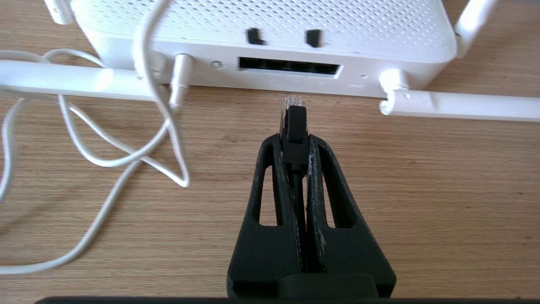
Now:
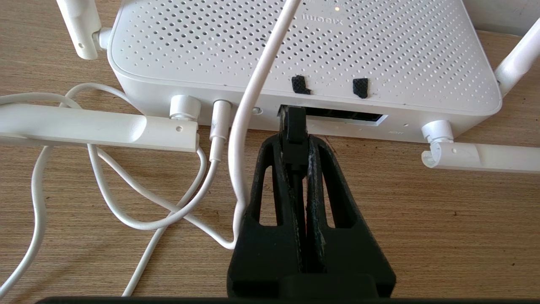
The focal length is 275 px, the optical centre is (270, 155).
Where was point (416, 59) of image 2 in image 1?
[371, 12]
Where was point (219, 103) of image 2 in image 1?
[180, 56]
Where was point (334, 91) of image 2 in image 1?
[287, 42]
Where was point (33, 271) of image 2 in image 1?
[9, 208]
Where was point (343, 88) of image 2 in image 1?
[296, 38]
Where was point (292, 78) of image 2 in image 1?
[247, 30]
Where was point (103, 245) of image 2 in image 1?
[74, 186]
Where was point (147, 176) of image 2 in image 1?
[117, 128]
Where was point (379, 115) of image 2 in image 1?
[336, 67]
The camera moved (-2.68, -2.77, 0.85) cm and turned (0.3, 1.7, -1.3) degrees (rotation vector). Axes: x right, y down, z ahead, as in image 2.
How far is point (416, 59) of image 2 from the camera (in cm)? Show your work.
In image 1: (371, 12)
Lens distortion: small
Without the rotation = (371, 12) rotated by (-0.3, -1.7, 1.3) degrees = (365, 18)
Disparity in x = 365 - 416 = -51 px
Pixels from centre = 365 - 270 = 95 px
Depth = (focal length * move right - pixels from centre * move ahead) / disparity = (275 * (-2.68) - 95 * 0.85) / (-51) = (-737 - 80.75) / (-51) = -817.75 / (-51) = 16.0 cm
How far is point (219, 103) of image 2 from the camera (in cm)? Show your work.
In image 1: (180, 56)
Lens distortion: small
Without the rotation = (180, 56) rotated by (-0.3, -1.7, 1.3) degrees = (173, 55)
Disparity in y = 55 - 103 = -48 px
Pixels from centre = 55 - 155 = -100 px
Depth = (focal length * move down - pixels from centre * move ahead) / disparity = (275 * (-2.77) - (-100) * 0.85) / (-48) = (-761.75 - (-85)) / (-48) = -676.75 / (-48) = 14.1 cm
